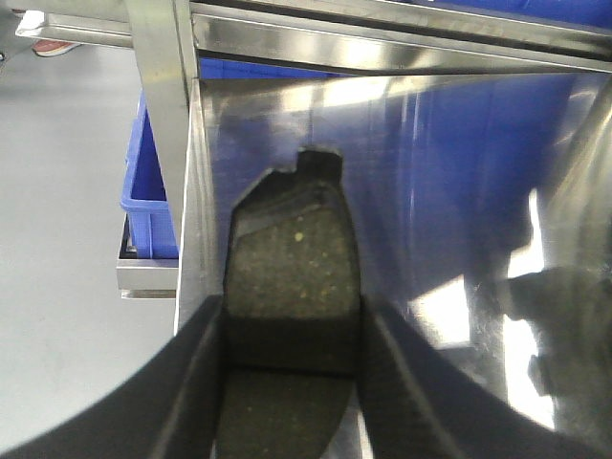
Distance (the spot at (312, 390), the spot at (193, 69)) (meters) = 0.49
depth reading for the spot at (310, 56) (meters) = 0.55
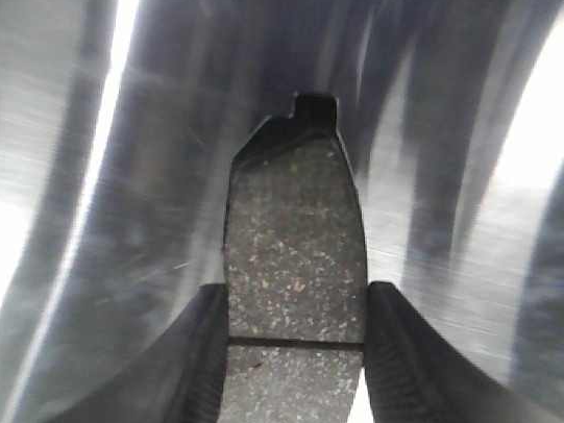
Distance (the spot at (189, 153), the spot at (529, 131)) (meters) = 0.11
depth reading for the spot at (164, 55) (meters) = 0.15
